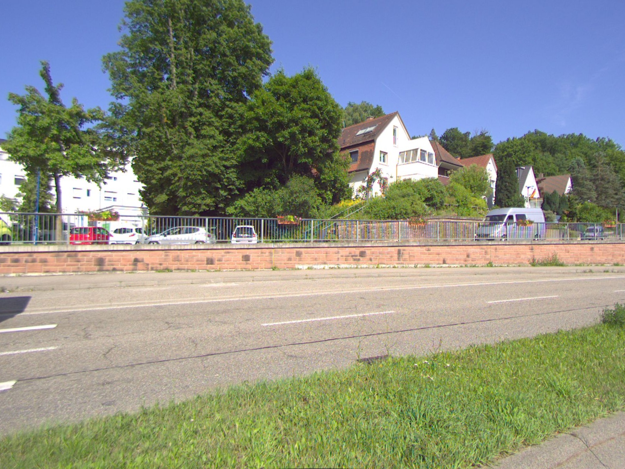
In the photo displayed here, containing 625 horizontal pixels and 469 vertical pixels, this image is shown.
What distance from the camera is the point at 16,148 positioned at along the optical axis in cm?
1282

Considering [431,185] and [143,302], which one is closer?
[143,302]

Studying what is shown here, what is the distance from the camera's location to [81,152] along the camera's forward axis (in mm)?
14172

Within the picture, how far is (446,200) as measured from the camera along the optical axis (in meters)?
29.5

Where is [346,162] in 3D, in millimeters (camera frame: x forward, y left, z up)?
(33028, -2928, 5961)

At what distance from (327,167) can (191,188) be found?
10.7 meters

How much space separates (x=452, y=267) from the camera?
55.9 feet

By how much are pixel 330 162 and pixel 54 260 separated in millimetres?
23037

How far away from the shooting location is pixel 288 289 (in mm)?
10515

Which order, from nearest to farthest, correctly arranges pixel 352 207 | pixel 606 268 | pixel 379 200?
pixel 606 268 < pixel 379 200 < pixel 352 207

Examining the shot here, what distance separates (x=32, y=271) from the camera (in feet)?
40.8

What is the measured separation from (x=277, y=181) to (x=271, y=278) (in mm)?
18142

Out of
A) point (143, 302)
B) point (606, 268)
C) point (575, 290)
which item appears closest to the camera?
point (143, 302)

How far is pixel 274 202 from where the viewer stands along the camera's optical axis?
85.2ft

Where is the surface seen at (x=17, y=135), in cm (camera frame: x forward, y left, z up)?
(1293, 973, 313)

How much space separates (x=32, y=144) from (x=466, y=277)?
15.8 metres

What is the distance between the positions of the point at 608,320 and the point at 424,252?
13.2m

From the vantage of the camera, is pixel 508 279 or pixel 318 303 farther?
pixel 508 279

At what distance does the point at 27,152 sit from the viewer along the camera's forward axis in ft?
42.5

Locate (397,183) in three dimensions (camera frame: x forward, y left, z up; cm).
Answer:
(2805, -620, 358)

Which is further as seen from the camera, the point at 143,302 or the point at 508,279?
the point at 508,279

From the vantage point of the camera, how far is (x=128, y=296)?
8851mm

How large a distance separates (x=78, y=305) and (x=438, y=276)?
11.3m
